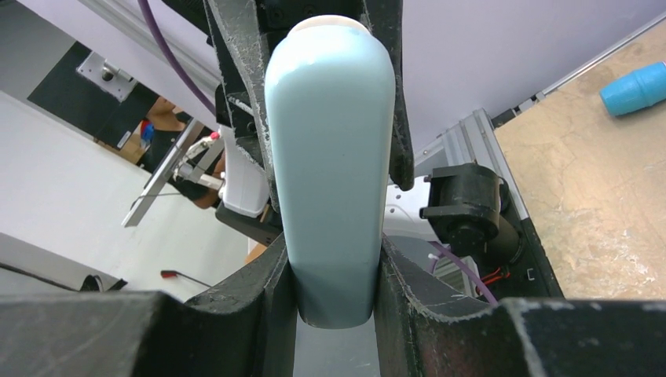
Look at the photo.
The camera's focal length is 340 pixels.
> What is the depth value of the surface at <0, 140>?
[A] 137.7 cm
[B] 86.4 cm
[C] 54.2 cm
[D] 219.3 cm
[D]
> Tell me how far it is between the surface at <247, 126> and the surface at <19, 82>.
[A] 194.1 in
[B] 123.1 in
[B]
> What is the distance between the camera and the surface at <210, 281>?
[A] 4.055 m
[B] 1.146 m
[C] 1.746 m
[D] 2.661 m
[D]
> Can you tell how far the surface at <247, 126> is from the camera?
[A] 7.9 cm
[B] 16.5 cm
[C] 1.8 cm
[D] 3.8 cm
[B]
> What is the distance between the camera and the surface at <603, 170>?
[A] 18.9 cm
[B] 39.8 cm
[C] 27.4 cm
[B]
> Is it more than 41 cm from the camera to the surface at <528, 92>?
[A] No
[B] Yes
[B]
